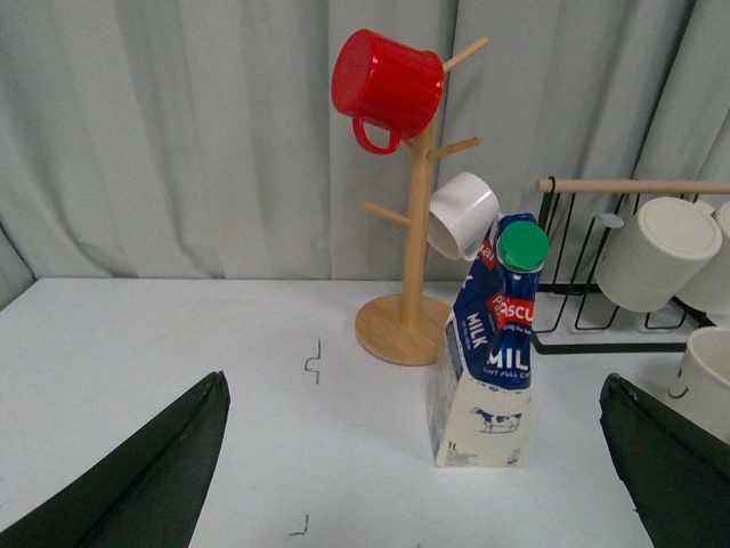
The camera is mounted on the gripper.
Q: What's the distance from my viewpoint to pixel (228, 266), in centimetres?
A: 61 cm
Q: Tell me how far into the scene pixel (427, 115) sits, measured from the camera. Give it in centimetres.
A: 38 cm
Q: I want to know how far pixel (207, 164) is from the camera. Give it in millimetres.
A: 508 mm
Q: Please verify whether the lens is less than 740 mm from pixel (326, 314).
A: Yes
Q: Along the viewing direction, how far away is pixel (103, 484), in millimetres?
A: 66 mm
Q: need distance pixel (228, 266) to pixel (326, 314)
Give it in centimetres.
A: 16 cm
